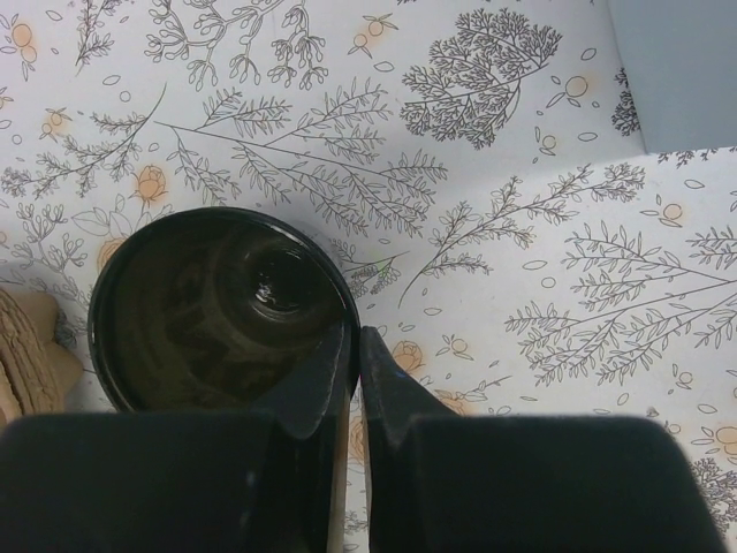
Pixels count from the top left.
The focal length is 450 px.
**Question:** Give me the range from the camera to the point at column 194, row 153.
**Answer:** ~24.4 centimeters

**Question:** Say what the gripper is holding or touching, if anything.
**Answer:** The gripper's fingertips are at the rim of a dark round vessel and appear to be pinching it.

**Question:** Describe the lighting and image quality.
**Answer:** Soft, fairly even light; mostly clear, with dark areas lacking detail

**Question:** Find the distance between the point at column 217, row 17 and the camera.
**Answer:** ~22.5 centimeters

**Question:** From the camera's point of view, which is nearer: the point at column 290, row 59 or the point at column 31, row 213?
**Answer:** the point at column 290, row 59

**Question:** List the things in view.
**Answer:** Dark round vessel, black gripper fingers, plant-patterned surface, pale blue-grey flat-sided object, tan ridged object

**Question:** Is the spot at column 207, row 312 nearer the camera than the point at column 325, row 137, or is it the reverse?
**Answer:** the spot at column 207, row 312

